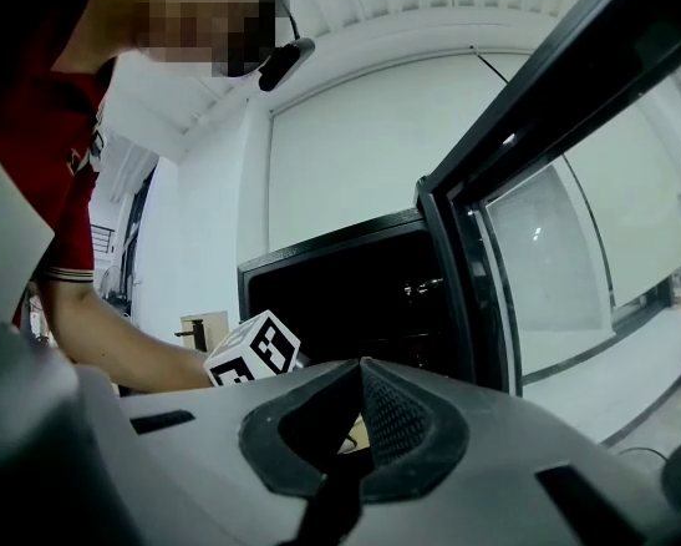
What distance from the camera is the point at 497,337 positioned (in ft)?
0.415

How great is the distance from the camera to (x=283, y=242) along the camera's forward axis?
1.108 metres

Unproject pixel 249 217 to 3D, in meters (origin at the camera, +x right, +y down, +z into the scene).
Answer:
(-0.547, -0.326, 1.055)

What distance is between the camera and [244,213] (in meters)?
1.030

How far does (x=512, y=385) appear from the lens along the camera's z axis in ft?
0.370

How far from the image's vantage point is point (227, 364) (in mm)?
152

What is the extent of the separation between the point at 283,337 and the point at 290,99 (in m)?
1.931

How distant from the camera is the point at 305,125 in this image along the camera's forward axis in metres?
1.181

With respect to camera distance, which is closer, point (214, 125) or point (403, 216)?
point (403, 216)

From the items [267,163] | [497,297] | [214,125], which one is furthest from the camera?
[214,125]

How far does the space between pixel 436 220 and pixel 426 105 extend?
50.11 inches

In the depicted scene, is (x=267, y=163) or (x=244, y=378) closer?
(x=244, y=378)

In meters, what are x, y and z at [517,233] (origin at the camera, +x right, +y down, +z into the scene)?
(0.139, -0.030, 0.110)

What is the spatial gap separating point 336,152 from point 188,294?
53.33 inches

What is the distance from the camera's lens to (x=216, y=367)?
15.5 centimetres

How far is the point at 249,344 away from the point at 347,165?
1.088m

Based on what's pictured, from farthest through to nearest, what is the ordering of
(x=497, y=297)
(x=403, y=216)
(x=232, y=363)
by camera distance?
(x=403, y=216) > (x=232, y=363) > (x=497, y=297)

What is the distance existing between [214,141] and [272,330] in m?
1.977

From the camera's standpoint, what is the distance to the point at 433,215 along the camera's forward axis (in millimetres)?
163

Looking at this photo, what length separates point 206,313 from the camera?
1.007 meters

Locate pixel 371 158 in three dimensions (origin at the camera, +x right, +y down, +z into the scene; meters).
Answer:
(0.165, -0.640, 0.943)

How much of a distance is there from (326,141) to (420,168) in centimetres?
64.9

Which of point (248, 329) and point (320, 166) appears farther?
point (320, 166)
